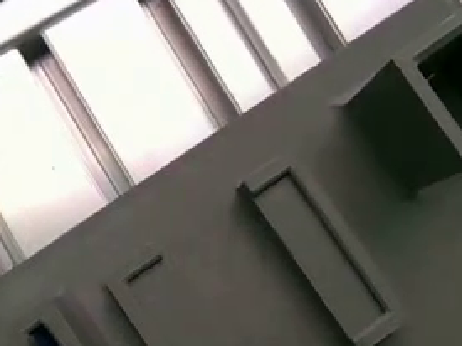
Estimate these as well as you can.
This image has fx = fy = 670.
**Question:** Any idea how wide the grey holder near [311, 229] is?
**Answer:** Approx. 0.019 meters.

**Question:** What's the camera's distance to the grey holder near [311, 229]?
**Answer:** Approx. 0.187 meters.

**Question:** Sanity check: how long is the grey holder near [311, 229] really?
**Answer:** Approx. 0.057 meters.

